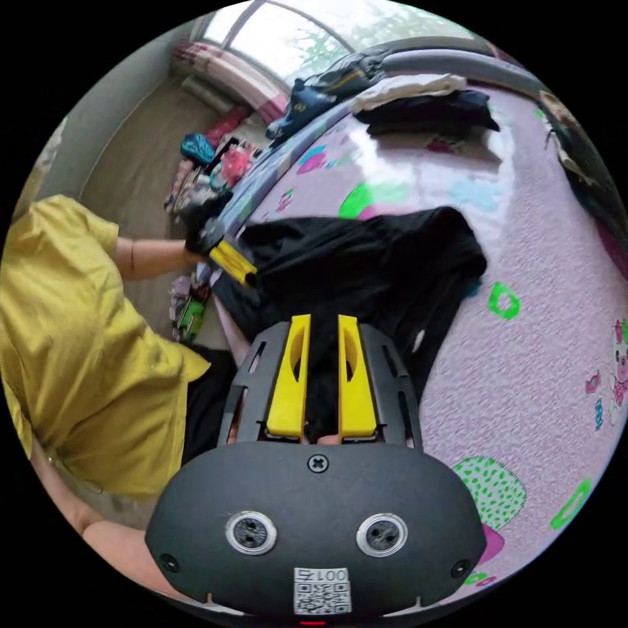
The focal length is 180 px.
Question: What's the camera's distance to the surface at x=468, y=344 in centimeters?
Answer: 16.3

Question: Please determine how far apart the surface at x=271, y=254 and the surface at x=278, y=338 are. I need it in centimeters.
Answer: 38.5

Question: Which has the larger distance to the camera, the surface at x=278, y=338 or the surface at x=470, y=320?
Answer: surface at x=470, y=320

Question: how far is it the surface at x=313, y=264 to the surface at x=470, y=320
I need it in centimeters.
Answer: 23.6

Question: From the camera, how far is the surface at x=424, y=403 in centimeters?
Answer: 17.5

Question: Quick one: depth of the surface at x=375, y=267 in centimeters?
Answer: 24.5

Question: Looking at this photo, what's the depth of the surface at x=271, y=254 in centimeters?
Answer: 43.0

